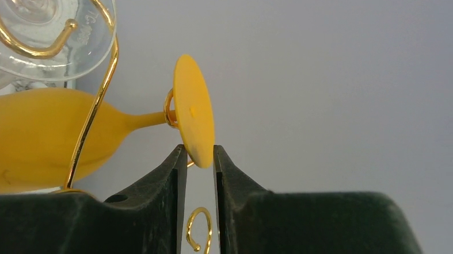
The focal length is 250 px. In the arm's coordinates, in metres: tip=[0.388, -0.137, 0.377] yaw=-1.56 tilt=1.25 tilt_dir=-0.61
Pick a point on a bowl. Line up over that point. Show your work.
Bowl: pixel (28, 136)
Spot straight below the gripper: (201, 149)
Error right in the image ≈ -0.047 m
Error up in the image ≈ 0.008 m
Image right, in the arm's axes = (cos(yaw), sin(yaw)) = (cos(-1.56), sin(-1.56)) = (0.011, -1.000)
Image up, in the arm's axes = (-sin(yaw), cos(yaw)) = (1.000, 0.011)
Move = error right × image right + error up × image up = -0.047 × (0.011, -1.000) + 0.008 × (1.000, 0.011) = (0.007, 0.047) m
Target = tip + move = (0.388, -0.137) + (0.007, 0.047) = (0.395, -0.090) m
Length of the move = √(0.007² + 0.047²) = 0.048 m
Lined up already (within 0.02 m)? 0.048 ≥ 0.02, so no
